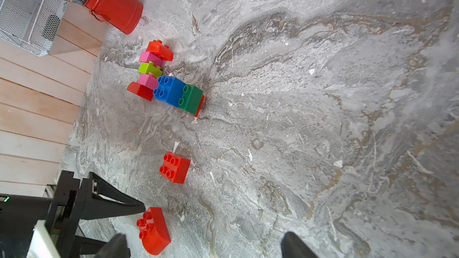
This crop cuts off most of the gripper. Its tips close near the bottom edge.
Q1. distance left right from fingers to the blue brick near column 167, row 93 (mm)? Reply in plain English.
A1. The lateral shift required before the jaws line up with the blue brick near column 167, row 93 is 51 mm left.

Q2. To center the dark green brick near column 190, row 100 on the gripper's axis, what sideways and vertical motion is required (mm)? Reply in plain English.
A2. To point right at the dark green brick near column 190, row 100, I need to shift 23 mm left and 2 mm up.

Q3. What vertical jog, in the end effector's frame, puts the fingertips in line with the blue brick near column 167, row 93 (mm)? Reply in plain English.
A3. The TCP, moving up or down in the tool frame to center on the blue brick near column 167, row 93, needs to go 10 mm up.

